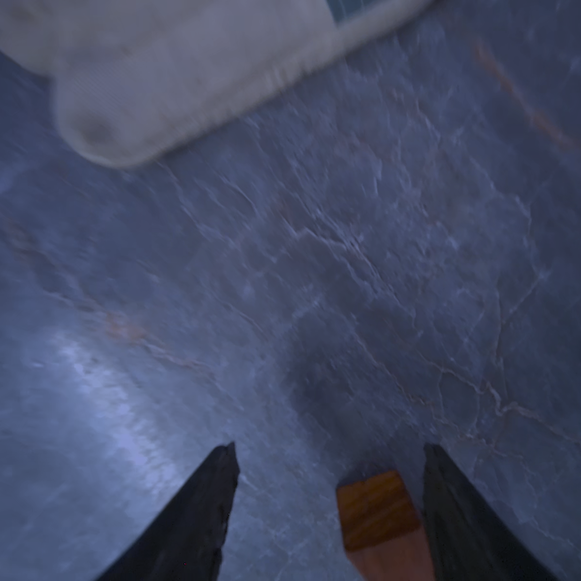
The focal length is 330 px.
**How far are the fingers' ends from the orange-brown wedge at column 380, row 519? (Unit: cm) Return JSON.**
{"estimate_cm": 3.8}

